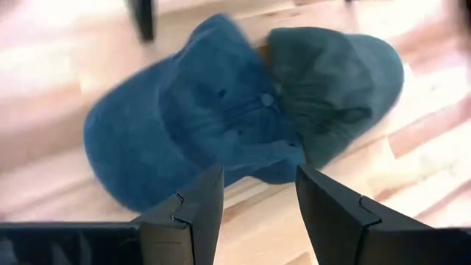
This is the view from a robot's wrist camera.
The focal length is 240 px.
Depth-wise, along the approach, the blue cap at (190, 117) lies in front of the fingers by 12.6 cm.
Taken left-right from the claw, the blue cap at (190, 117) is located 5.5 cm left.
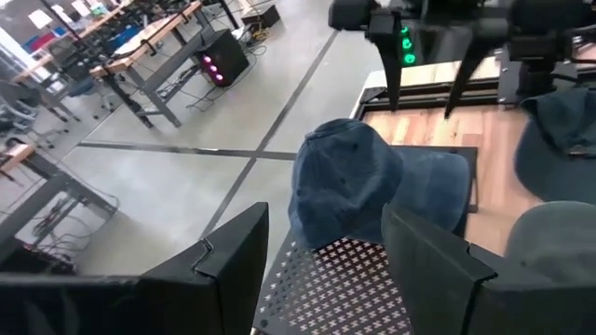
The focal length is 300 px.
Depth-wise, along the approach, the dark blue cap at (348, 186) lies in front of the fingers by 26.5 cm.
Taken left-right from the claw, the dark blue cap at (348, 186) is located 5.2 cm right.
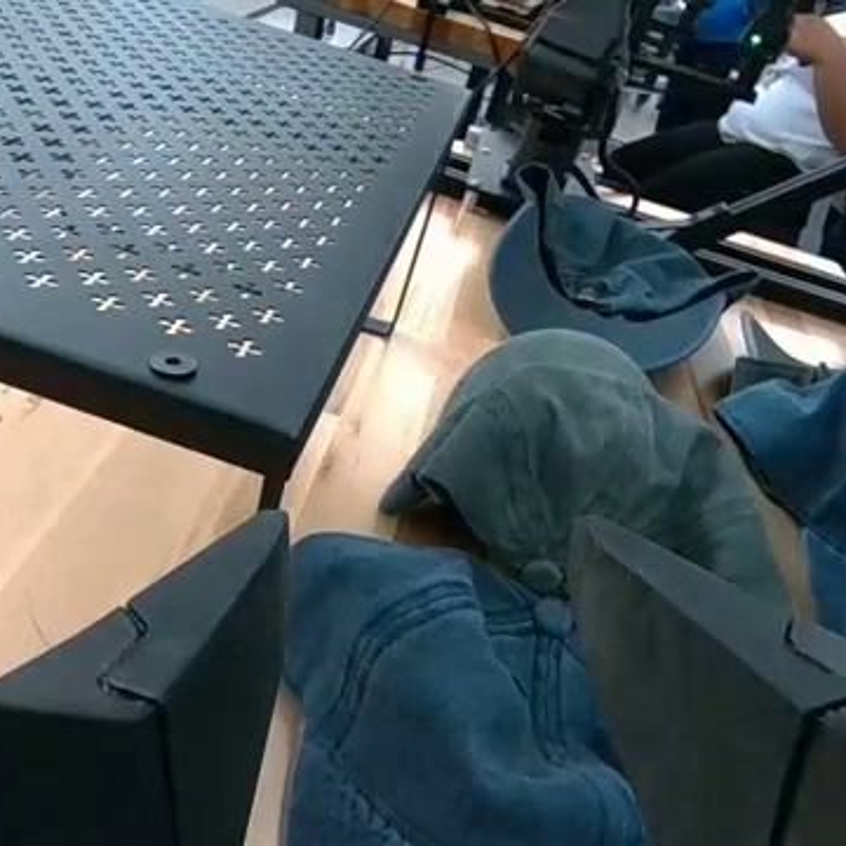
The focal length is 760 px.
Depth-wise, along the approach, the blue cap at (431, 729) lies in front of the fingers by 8.5 cm.
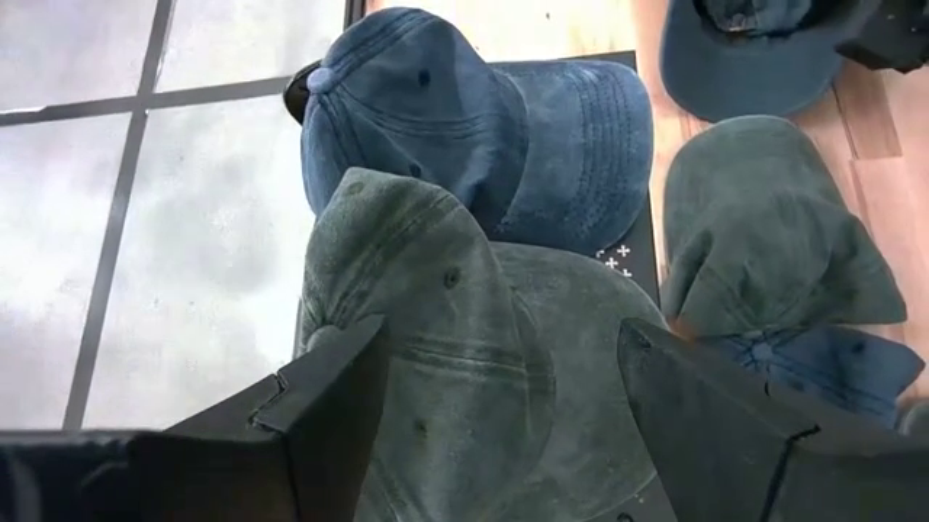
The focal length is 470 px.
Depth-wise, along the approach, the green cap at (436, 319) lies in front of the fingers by 8.4 cm.
